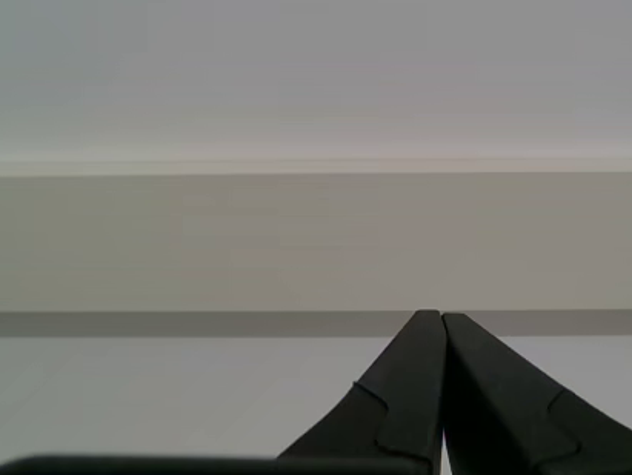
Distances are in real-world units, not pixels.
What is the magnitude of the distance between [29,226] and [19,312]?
0.083 m

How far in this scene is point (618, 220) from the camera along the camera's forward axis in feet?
1.340

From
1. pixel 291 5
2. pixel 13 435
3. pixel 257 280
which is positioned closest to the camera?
pixel 291 5

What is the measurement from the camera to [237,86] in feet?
1.401

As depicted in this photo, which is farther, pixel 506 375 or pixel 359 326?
pixel 359 326

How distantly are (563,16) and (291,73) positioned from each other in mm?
187

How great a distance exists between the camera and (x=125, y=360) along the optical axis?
511mm

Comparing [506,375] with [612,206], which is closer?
[506,375]

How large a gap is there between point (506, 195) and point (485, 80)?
81mm

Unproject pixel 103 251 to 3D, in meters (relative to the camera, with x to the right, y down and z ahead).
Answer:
(-0.159, 0.010, 0.475)

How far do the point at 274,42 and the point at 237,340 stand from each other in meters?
0.231

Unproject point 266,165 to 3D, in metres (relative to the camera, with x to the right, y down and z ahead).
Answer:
(-0.034, -0.052, 0.439)

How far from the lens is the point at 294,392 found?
0.494 metres

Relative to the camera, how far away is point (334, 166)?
42.9 centimetres

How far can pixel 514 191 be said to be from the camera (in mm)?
411

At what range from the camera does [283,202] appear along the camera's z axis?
1.440ft

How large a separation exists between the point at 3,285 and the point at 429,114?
1.166 feet

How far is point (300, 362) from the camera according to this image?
48.8cm

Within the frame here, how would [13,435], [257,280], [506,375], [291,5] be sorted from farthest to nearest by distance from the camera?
[13,435]
[257,280]
[291,5]
[506,375]

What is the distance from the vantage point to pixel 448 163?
16.56 inches

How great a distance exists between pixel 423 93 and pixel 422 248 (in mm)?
111

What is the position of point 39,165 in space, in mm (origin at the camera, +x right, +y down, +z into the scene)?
(-203, -54, 465)
